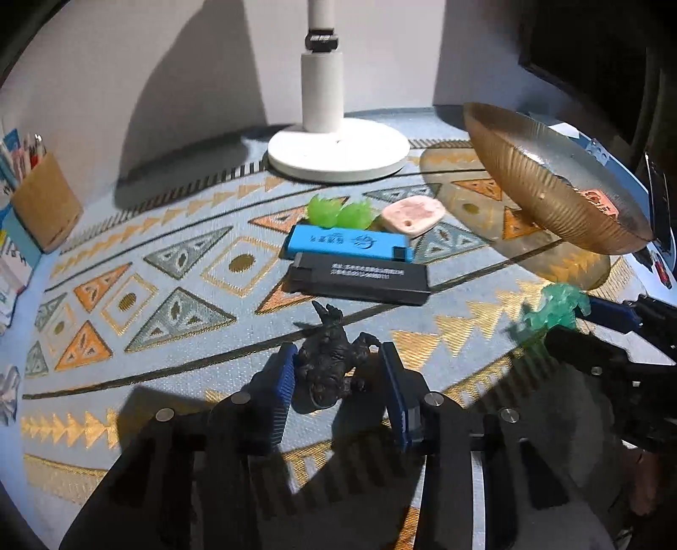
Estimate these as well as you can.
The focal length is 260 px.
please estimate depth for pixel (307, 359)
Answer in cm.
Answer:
11.5 centimeters
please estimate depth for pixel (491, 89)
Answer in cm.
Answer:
31.9 centimeters
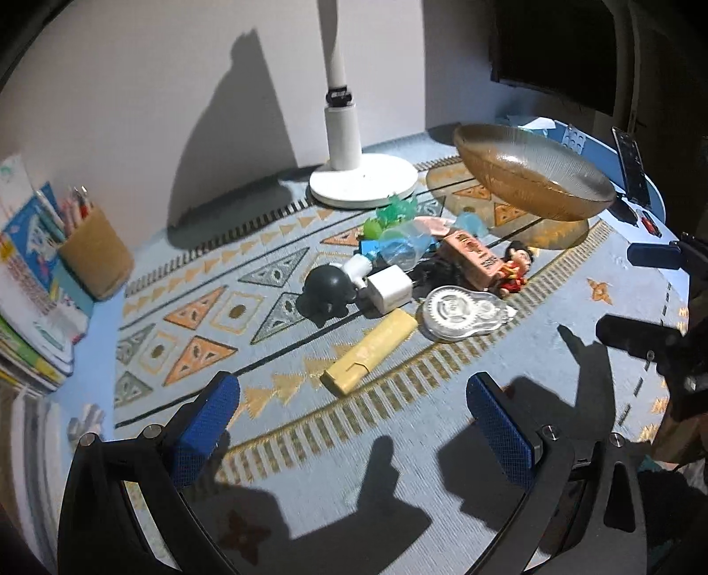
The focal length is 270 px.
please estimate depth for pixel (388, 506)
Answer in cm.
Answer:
13.1 centimeters
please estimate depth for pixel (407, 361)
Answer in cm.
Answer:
19.6 centimeters
